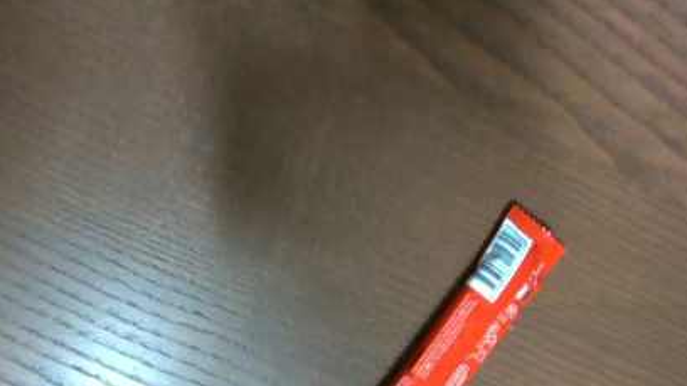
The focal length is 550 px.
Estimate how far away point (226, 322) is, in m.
0.224
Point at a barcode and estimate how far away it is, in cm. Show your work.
Position in the image: (511, 245)
Opposite edges: (482, 293), (519, 231)
Size in pixels = √((519 - 482)² + (293 - 231)²) = 72 px
Physical size ≈ 3.1 cm
Distance = focal length × physical size / size in pixels = 550 × 3.1 / 72 = 23.7 cm
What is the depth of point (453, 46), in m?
0.224
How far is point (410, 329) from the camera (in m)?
0.236
